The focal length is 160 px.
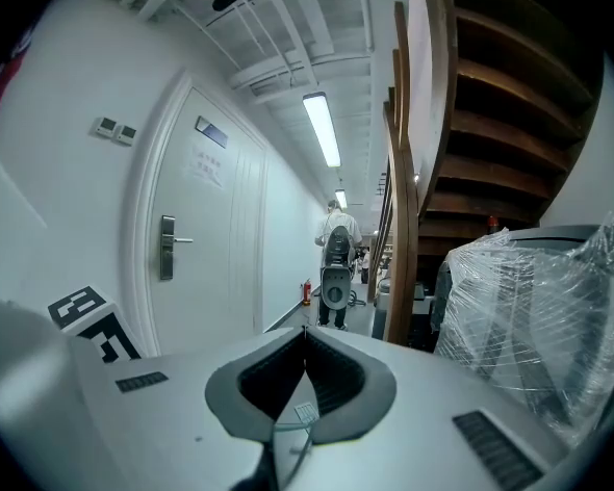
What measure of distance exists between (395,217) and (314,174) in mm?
2766

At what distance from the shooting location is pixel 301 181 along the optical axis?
2872 millimetres

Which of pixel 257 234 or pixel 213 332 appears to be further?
pixel 257 234

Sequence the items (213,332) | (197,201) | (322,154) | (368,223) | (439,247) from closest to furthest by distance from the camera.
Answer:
1. (197,201)
2. (213,332)
3. (439,247)
4. (322,154)
5. (368,223)

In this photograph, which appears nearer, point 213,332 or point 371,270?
point 213,332

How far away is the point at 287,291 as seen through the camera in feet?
8.144

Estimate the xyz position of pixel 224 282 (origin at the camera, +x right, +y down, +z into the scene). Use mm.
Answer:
(-706, 315, 1225)

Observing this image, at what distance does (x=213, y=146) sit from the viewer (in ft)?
3.334

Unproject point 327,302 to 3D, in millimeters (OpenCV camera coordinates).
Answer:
(244, 680, 1805)

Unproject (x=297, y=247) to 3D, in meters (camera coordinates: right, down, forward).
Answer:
(-0.177, 0.028, 2.794)

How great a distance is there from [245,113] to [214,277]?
1623mm

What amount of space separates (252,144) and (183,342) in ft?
6.239

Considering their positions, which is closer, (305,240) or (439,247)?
(439,247)

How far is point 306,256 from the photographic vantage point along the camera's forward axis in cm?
333.5

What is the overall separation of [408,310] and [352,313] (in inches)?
70.44

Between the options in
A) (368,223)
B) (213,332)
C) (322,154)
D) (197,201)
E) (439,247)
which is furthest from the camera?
(368,223)

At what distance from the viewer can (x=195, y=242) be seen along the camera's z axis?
957mm

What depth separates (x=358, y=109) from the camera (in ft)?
5.335

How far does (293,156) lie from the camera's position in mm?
2509

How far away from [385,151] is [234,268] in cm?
288.2

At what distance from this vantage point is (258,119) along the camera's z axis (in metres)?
1.496

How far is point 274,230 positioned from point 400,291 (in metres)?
1.571

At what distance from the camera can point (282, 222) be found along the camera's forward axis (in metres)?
2.223
